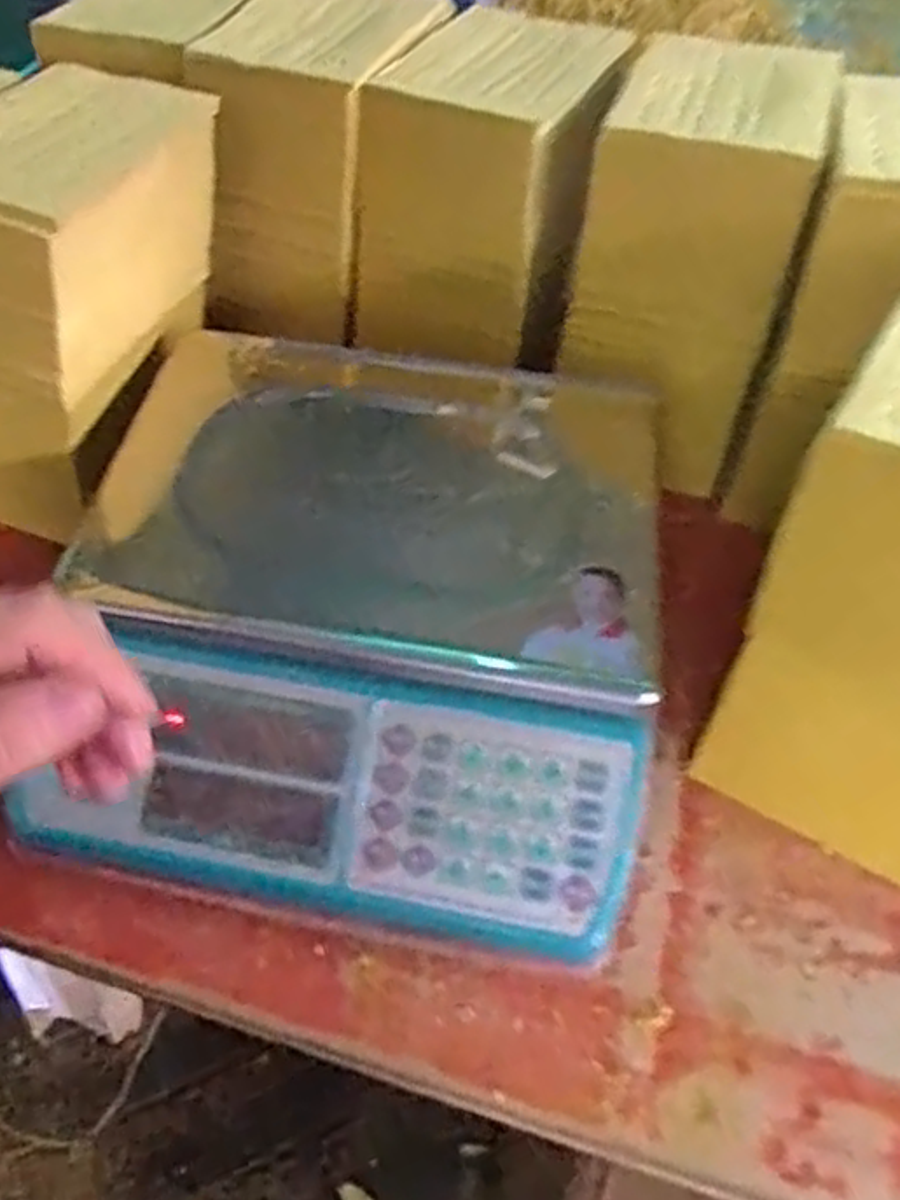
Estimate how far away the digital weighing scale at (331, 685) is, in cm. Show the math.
Endpoints: (55, 574), (660, 694)
Actual size ≈ 31.9 cm
Size in the image = √((660 - 55)² + (694 - 574)²) = 617 px
Focal length ≈ 1080 px
Depth = focal length · actual size / size in the image = 1080 · 31.9 / 617 = 55.8 cm
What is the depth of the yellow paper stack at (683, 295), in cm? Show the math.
Endpoints: (811, 50), (671, 491)
Actual size ≈ 30.6 cm
Size in the image = √((811 - 671)² + (491 - 50)²) = 463 px
Depth = focal length · actual size / size in the image = 1080 · 30.6 / 463 = 71.4 cm
